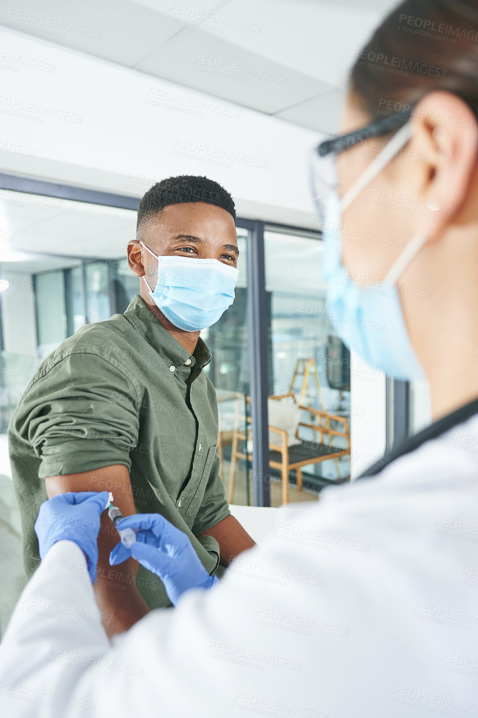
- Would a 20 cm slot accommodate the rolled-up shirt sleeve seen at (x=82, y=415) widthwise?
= yes
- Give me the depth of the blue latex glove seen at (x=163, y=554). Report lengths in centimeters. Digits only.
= 60.5
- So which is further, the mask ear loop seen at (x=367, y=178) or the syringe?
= syringe
